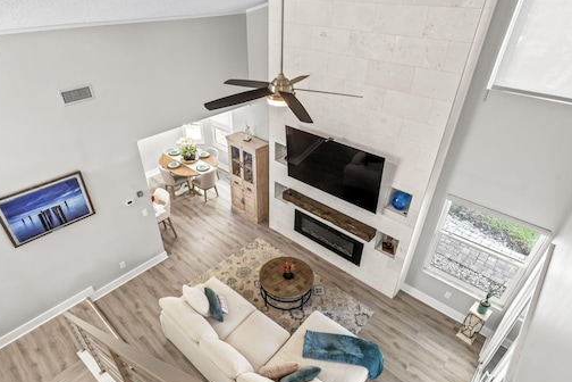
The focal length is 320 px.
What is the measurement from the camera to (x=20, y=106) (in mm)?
3487

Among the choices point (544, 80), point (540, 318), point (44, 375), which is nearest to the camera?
point (540, 318)

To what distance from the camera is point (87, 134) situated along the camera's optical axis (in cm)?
412

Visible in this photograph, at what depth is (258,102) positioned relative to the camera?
20.3ft

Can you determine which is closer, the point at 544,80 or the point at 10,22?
the point at 10,22

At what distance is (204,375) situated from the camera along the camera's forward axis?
400 cm

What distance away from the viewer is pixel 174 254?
5997 millimetres

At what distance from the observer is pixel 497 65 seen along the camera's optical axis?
3.52 meters

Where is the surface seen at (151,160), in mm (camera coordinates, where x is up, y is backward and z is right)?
(817, -8838, -3718)

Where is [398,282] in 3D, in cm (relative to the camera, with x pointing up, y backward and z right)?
(-145, -514, 178)

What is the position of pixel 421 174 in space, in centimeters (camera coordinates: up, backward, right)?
(20, -418, 171)

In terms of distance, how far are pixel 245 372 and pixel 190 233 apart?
12.0 feet

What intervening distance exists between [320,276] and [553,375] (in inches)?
175

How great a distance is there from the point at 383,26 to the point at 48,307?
5810 millimetres

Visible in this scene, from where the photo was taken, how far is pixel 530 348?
6.73 feet

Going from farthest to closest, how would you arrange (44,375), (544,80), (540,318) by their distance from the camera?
(44,375)
(544,80)
(540,318)

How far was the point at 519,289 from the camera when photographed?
4185 millimetres

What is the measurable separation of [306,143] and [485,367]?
380 centimetres

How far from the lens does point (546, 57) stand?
3310 millimetres

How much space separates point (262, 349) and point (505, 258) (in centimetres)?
332

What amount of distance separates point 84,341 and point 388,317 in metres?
4.05

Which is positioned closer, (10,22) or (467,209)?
(10,22)

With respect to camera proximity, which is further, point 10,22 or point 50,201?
point 50,201
